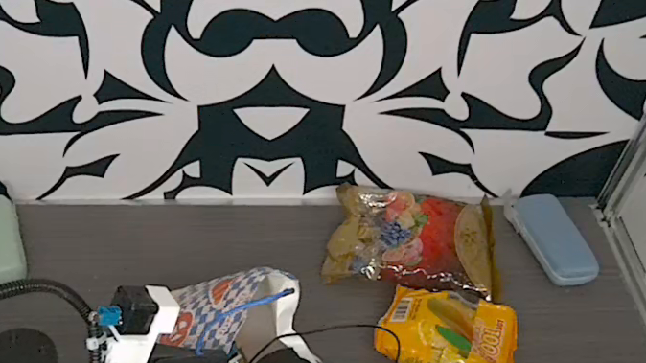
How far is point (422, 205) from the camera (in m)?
1.143
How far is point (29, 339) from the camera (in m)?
0.552
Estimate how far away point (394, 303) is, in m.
1.051
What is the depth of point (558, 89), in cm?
111.8
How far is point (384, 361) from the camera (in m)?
1.011
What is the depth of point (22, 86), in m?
1.119
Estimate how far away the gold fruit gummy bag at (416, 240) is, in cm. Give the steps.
True size ≈ 25.2 cm
Endpoints: (333, 231), (498, 249)
Size in pixels = √((498 - 333)² + (249 - 231)²) = 166 px
Focal length ≈ 730 px
Depth = focal length · true size / size in pixels = 730 · 25.2 / 166 = 110.8 cm
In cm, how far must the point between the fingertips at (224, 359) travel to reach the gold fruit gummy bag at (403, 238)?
53.0
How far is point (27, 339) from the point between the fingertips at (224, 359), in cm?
19.4
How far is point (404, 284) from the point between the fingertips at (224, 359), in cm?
48.2
